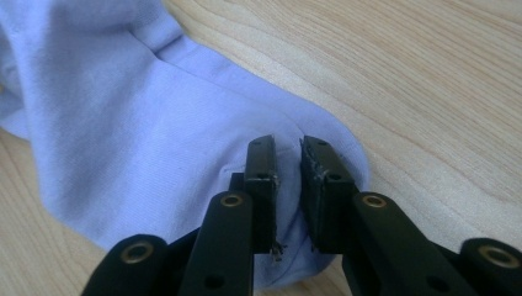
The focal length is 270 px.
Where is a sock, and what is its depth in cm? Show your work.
Pixel: (140, 114)
Opposite edges: (93, 242), (217, 53)
Apparent span = √((217 − 93)² + (242 − 53)²) = 226 px
Actual span ≈ 9.3 cm
Depth = focal length × actual span / apparent span = 270 × 9.3 / 226 = 11.1 cm
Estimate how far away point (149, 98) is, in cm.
10.9
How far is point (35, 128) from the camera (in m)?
0.089
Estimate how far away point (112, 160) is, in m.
0.097
